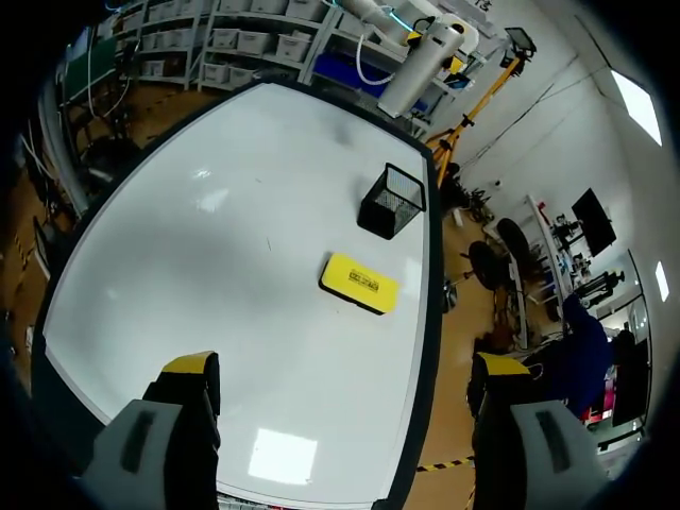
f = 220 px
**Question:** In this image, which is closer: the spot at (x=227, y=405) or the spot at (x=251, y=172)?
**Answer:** The spot at (x=227, y=405)

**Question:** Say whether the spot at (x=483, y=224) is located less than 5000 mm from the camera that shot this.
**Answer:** Yes

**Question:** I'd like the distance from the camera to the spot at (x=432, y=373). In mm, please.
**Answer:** 315 mm

